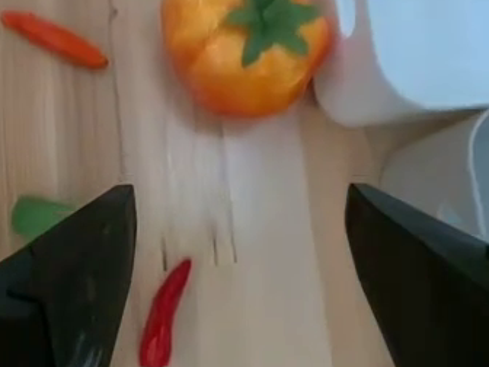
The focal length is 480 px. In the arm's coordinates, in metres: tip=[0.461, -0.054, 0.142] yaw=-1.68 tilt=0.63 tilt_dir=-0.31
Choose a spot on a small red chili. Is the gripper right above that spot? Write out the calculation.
Small red chili: at (157, 329)
Where the gripper would land: (178, 230)
Error right in the picture ≈ -0.010 m
Error up in the picture ≈ -0.046 m
Picture right, in the arm's axes = (cos(yaw), sin(yaw)) = (cos(-1.68), sin(-1.68)) = (-0.109, -0.994)
Picture up, in the arm's axes = (-sin(yaw), cos(yaw)) = (0.994, -0.109)
Move = error right × picture right + error up × picture up = -0.010 × (-0.109, -0.994) + (-0.046) × (0.994, -0.109) = (-0.045, 0.015) m
Goal = tip + move = (0.461, -0.054) + (-0.045, 0.015) = (0.416, -0.039) m
Distance to move = √((-0.045)² + 0.015²) = 0.047 m
Lined up (within 0.02 m)? 0.047 ≥ 0.02, so no
